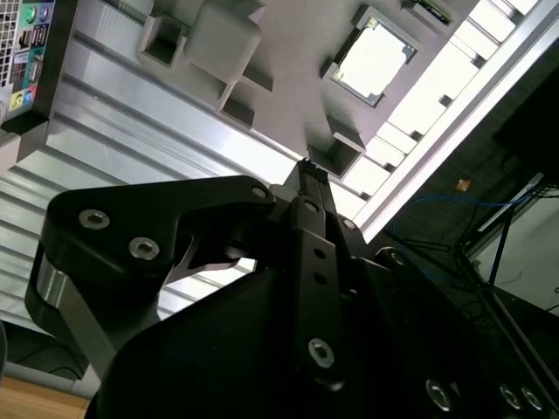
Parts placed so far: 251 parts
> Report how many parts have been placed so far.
251 parts
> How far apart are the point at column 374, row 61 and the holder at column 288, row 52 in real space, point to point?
2.8 in
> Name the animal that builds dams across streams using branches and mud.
The beaver
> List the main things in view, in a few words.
Black gripper, grey fixture, circuit board, cables
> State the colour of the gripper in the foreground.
Black
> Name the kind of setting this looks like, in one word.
Workshop
